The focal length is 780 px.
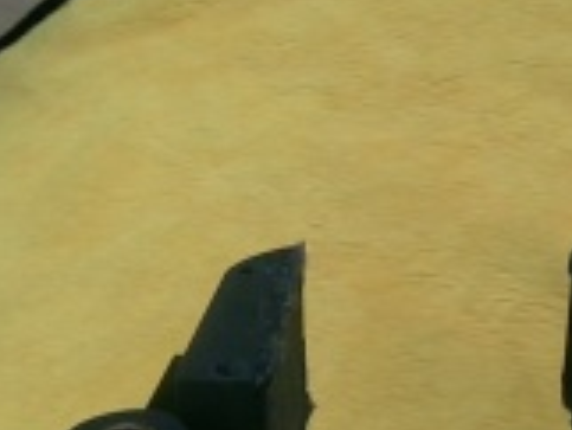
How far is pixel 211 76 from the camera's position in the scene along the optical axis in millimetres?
255

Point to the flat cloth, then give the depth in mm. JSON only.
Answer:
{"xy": [477, 51], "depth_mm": 236}

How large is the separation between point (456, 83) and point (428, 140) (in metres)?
0.026

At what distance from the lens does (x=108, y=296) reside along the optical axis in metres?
0.203

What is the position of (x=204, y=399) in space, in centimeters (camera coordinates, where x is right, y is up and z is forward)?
(-0.7, -1.7, 6.9)

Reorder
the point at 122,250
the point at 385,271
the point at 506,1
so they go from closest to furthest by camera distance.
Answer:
1. the point at 385,271
2. the point at 122,250
3. the point at 506,1

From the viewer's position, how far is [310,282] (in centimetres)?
19.0

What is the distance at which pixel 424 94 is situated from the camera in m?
0.228

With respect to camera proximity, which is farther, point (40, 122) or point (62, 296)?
point (40, 122)

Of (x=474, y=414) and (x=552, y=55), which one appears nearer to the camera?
(x=474, y=414)

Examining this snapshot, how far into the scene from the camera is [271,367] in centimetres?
7.2

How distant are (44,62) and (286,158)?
112 millimetres

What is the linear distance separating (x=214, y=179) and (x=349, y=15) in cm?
8.1

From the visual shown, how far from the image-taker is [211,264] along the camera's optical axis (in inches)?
7.95

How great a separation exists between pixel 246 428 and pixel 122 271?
0.144 meters

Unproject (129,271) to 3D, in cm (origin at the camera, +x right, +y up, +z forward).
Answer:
(-4.0, -1.5, 20.7)

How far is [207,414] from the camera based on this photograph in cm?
6.9

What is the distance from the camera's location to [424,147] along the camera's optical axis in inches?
8.37
